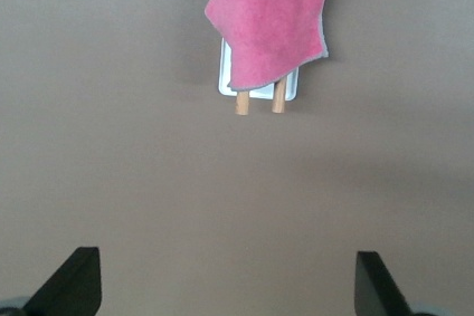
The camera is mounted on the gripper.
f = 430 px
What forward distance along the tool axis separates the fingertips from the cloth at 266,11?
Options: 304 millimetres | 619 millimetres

304 millimetres

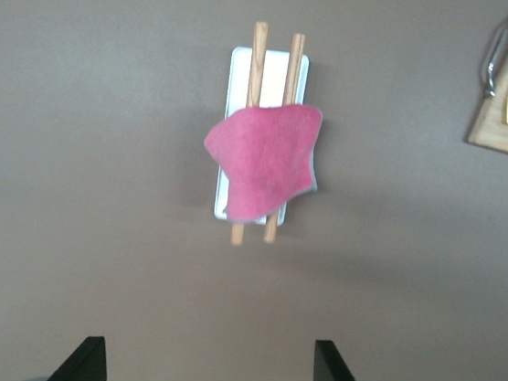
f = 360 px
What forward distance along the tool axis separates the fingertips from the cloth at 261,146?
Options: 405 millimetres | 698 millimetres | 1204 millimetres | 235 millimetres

235 millimetres

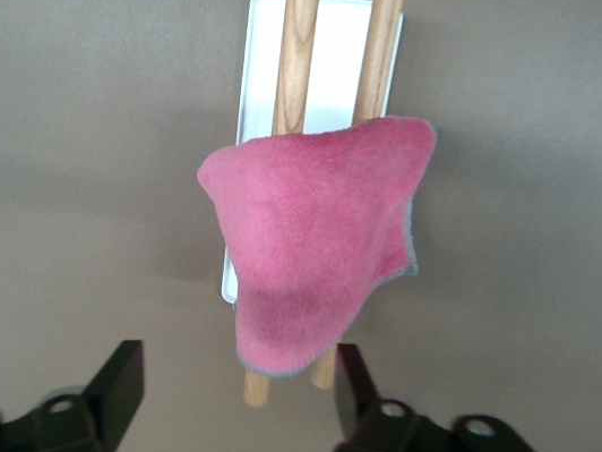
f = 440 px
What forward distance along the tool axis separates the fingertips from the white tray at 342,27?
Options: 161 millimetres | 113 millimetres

161 millimetres

